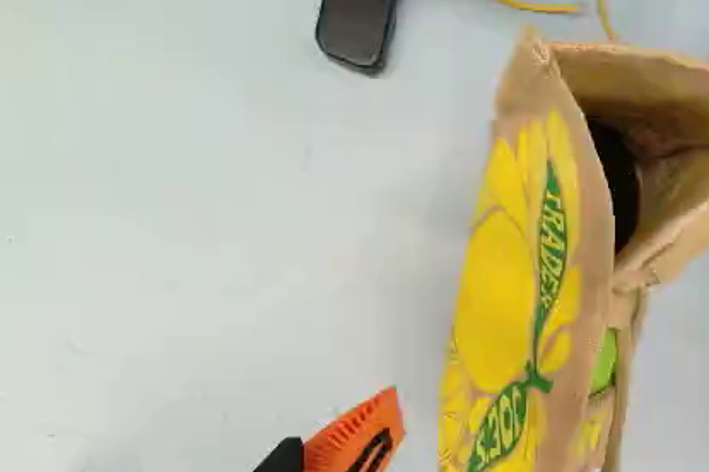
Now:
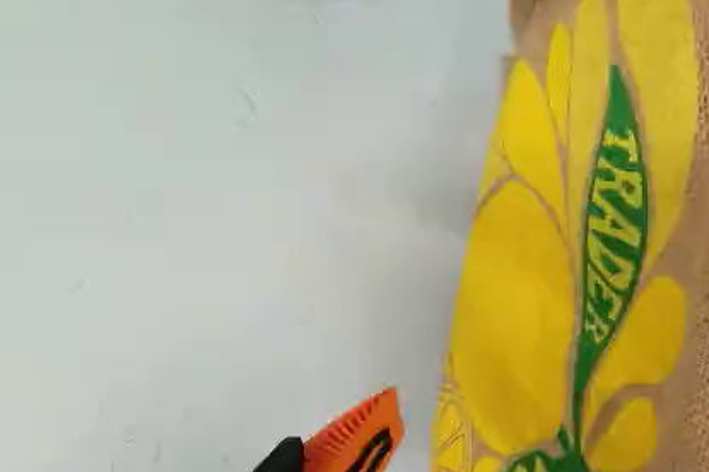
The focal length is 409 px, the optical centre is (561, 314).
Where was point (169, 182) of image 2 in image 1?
[245, 210]
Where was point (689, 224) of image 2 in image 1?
[579, 242]
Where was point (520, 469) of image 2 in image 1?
[503, 397]
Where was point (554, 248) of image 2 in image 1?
[523, 256]
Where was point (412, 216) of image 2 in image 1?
[424, 234]
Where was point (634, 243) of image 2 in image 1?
[562, 250]
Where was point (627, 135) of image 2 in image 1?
[556, 195]
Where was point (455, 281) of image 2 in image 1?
[456, 282]
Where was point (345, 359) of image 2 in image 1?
[372, 342]
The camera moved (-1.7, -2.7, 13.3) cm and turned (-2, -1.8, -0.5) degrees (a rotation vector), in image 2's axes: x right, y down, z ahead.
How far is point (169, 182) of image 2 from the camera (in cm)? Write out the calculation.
Match in image 1: (245, 210)
Lens distortion: too large to triangulate
Depth ≈ 33.6 cm
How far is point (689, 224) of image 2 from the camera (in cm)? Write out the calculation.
Match in image 1: (579, 242)
Lens distortion: small
Corrected for the turn = (579, 242) rotated by (2, 1.8, 0.5) degrees = (593, 227)
Shift in x = 593 - 689 = -96 px
Pixels from centre = 593 - 561 = 32 px
Depth = (focal length · move right - pixels from centre · move ahead) / shift = (409 · (-1.7) - 32 · 13.3) / (-96) = (-695.3 - 425.6) / (-96) = -1120.9 / (-96) = 11.7 cm
